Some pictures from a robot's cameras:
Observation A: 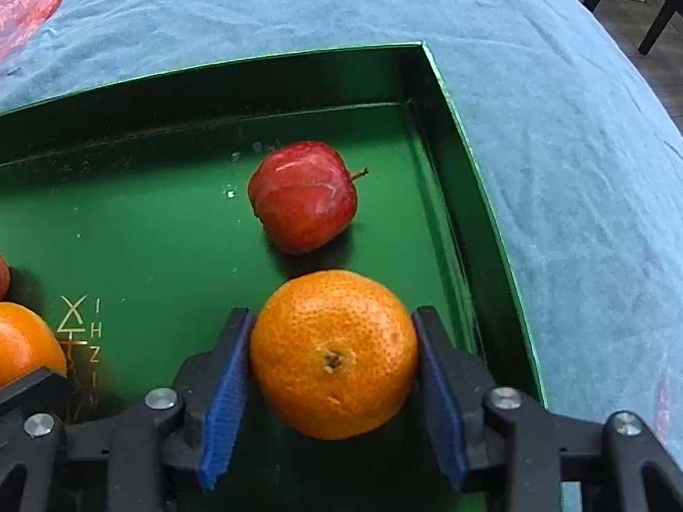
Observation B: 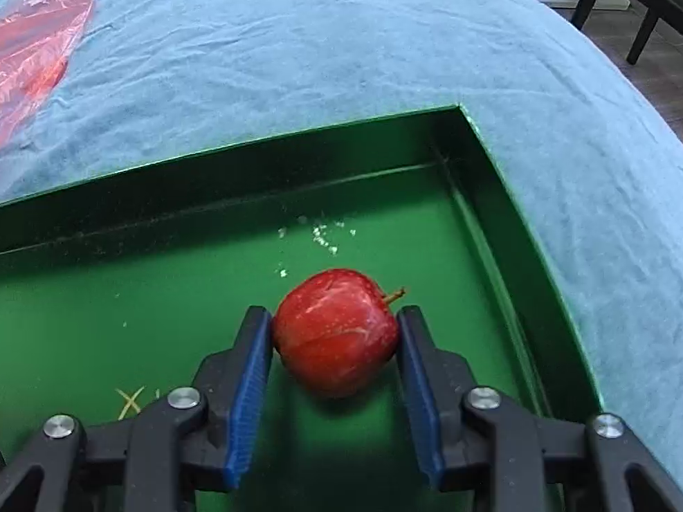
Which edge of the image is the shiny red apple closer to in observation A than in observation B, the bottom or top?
top
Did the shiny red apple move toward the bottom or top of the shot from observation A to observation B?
bottom
